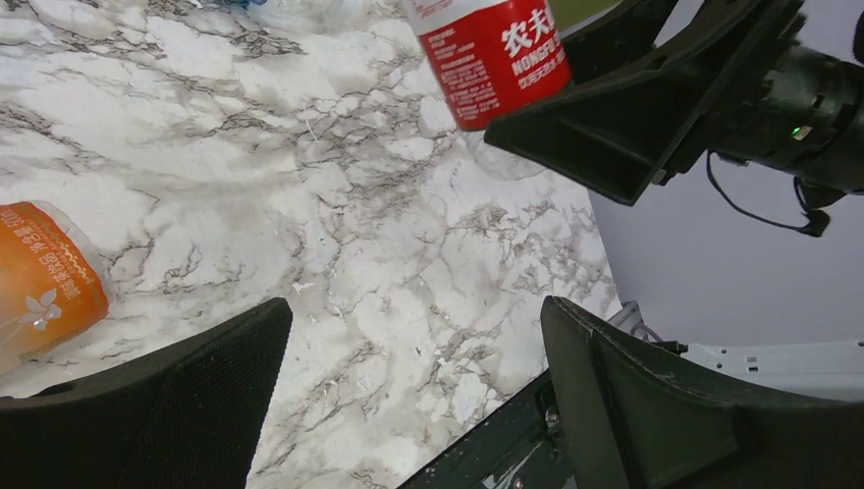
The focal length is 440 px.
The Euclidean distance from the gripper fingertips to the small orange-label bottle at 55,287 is 15.1cm.
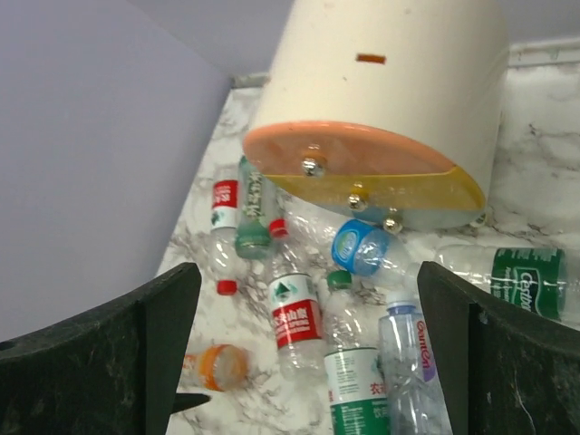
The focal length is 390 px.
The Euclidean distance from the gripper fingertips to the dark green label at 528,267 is 27.7cm.
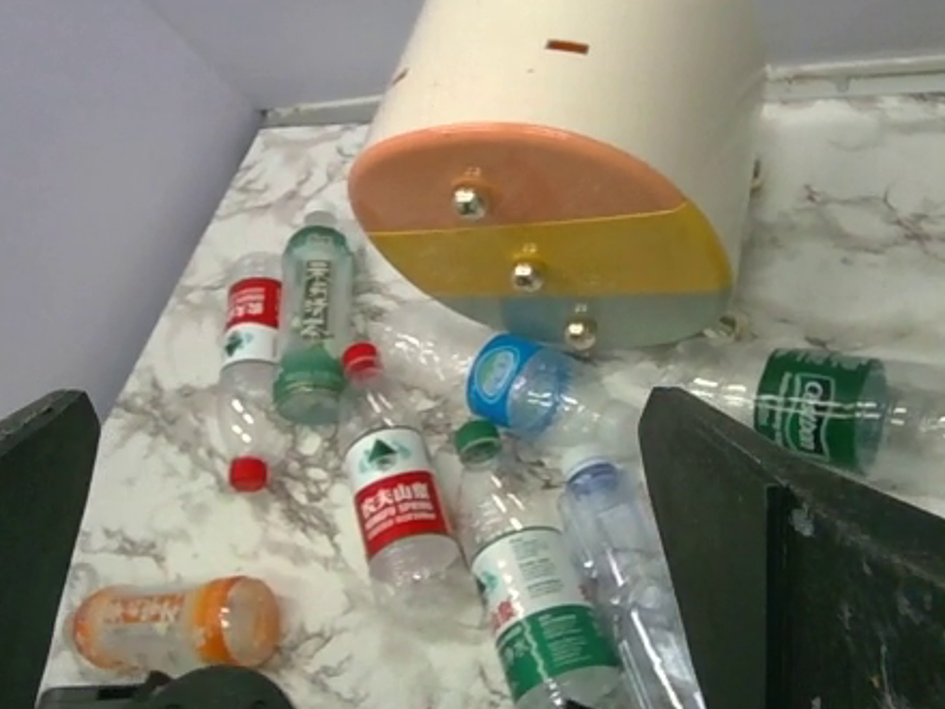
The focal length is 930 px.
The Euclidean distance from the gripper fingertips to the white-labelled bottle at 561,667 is 42.1cm.
